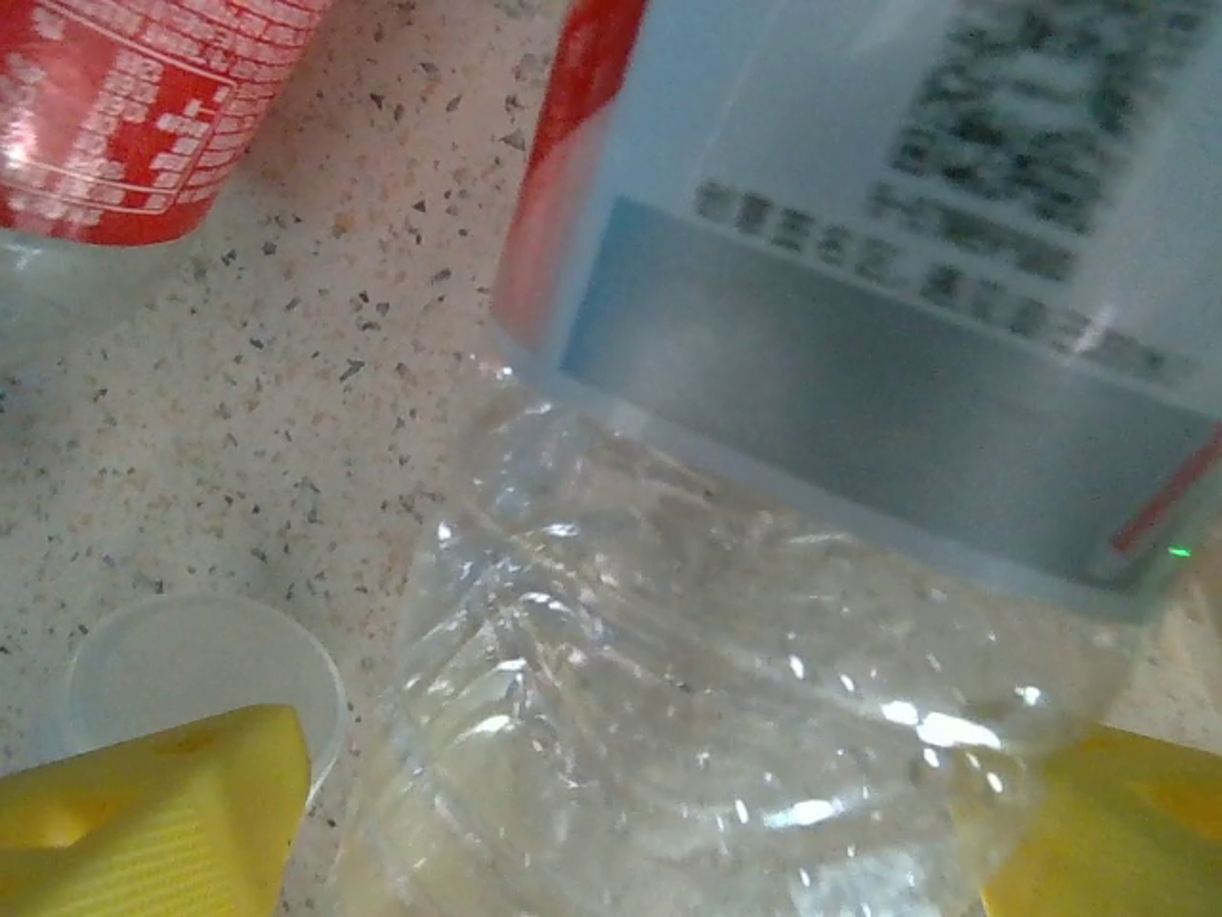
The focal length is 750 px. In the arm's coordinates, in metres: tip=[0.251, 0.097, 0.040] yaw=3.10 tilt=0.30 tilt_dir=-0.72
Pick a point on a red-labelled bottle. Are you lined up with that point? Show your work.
Red-labelled bottle: at (134, 98)
Where the gripper would land: (667, 632)
Offset right in the image: about -0.047 m
Offset up in the image: about 0.075 m
Image right, in the arm's axes = (cos(yaw), sin(yaw)) = (cos(3.10), sin(3.10)) = (-0.999, 0.042)
Image up, in the arm's axes = (-sin(yaw), cos(yaw)) = (-0.042, -0.999)
Move = offset right * image right + offset up * image up = -0.047 * (-0.999, 0.042) + 0.075 * (-0.042, -0.999) = (0.044, -0.077) m
Target = tip + move = (0.251, 0.097) + (0.044, -0.077) = (0.295, 0.020) m
Distance to move = sqrt(0.044^2 + (-0.077)^2) = 0.089 m
Lined up (within 0.02 m)? 0.089 >= 0.02, so no
